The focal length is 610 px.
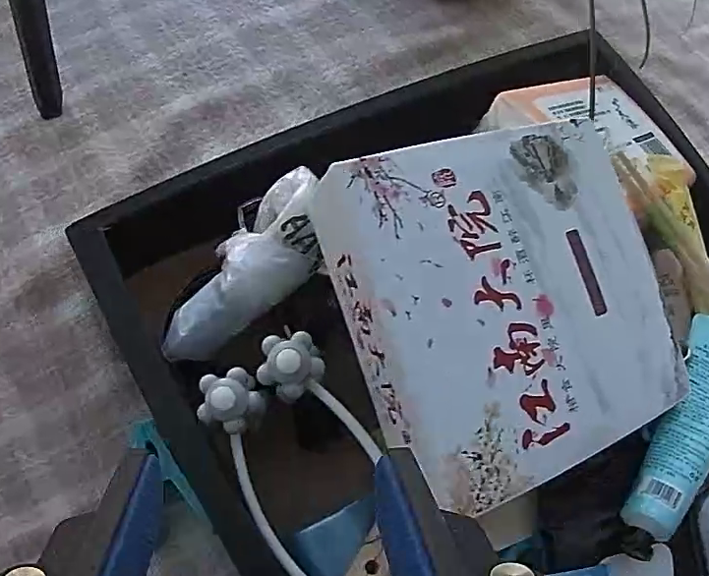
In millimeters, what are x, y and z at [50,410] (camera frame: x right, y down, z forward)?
(-110, 45, 198)

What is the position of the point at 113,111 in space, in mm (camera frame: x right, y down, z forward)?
(-107, -81, 251)

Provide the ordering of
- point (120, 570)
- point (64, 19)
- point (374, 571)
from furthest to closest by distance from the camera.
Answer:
point (64, 19) > point (374, 571) > point (120, 570)

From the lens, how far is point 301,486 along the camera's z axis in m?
0.210

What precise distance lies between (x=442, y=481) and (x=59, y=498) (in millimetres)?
133

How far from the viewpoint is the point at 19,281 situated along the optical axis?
0.212 meters

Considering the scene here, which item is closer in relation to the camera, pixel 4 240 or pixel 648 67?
pixel 4 240

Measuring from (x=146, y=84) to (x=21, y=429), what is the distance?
6.50 inches

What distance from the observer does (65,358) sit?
0.207 m

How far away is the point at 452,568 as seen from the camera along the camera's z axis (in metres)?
0.077

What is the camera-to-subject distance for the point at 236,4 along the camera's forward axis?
11.51 inches

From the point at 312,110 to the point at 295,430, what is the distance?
5.78 inches

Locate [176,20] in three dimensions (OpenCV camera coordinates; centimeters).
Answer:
(-8.7, -13.8, 27.9)

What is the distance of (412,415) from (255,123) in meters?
0.162

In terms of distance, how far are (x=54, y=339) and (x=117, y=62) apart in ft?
0.460

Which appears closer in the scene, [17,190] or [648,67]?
[17,190]

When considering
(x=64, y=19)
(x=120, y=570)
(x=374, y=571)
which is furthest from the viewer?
(x=64, y=19)

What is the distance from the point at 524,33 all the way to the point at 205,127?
207mm

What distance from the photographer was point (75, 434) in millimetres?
197

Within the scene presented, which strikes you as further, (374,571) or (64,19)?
(64,19)

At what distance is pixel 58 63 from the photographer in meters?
0.254

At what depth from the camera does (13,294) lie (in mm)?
210

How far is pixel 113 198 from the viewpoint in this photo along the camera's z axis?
235mm
